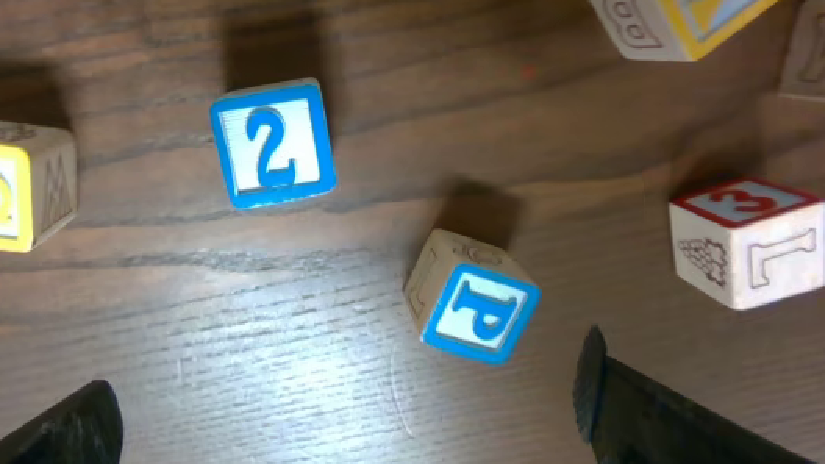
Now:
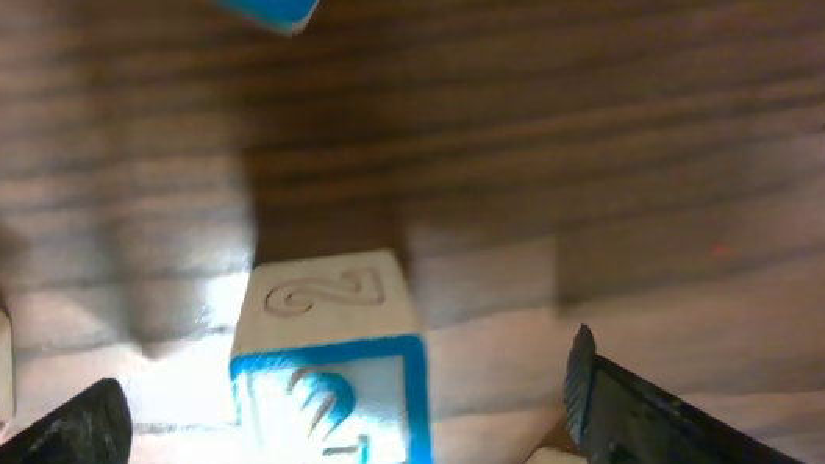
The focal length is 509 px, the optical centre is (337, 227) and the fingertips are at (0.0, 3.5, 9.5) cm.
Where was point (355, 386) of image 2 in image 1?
[284, 120]
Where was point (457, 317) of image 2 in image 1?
[362, 126]
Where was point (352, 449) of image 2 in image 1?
[286, 169]
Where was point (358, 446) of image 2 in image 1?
[289, 167]
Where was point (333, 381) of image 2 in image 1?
[271, 116]
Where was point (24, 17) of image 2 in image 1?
out of view
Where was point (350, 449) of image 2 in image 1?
[285, 169]
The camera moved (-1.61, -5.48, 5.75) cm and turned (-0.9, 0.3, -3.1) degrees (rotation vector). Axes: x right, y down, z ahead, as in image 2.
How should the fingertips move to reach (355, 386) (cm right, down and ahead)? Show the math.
In image 1: (284, 120)
Lens distortion: small
Without the rotation = (284, 120) rotated by (0.9, -0.3, 3.1) degrees = (287, 109)
Parallax in y = 109 - 386 = -277 px
Pixels from centre = 109 - 227 = -118 px
Depth = (focal length * move down - pixels from centre * move ahead) / parallax = (509 * (-5.48) - (-118) * 5.75) / (-277) = (-2789.32 - (-678.5)) / (-277) = -2110.82 / (-277) = 7.6 cm
Right of the camera = (x - centre x) * depth / focal length = (355 - 337) * 7.6 / 509 = 0.3 cm
Down from the camera = (y - centre y) * depth / focal length = (386 - 227) * 7.6 / 509 = 2.4 cm
Offset = (right, down, depth) - fingertips = (0.3, 2.4, 7.6) - (0.0, 3.5, 9.5) = (0.3, -1.1, -1.9) cm
Between the fingers? maybe
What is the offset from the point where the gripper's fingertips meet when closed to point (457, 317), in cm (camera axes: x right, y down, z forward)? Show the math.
In image 1: (362, 126)
Lens distortion: small
Without the rotation = (362, 126) rotated by (0.9, -0.3, 3.1) degrees = (365, 119)
Parallax in y = 119 - 317 = -198 px
Pixels from centre = 119 - 227 = -108 px
Depth = (focal length * move down - pixels from centre * move ahead) / parallax = (509 * (-5.48) - (-108) * 5.75) / (-198) = (-2789.32 - (-621)) / (-198) = -2168.32 / (-198) = 11.0 cm
Right of the camera = (x - centre x) * depth / focal length = (457 - 337) * 11.0 / 509 = 2.6 cm
Down from the camera = (y - centre y) * depth / focal length = (317 - 227) * 11.0 / 509 = 1.9 cm
Offset = (right, down, depth) - fingertips = (2.6, 1.9, 11.0) - (0.0, 3.5, 9.5) = (2.6, -1.6, 1.5) cm
Between the fingers? no
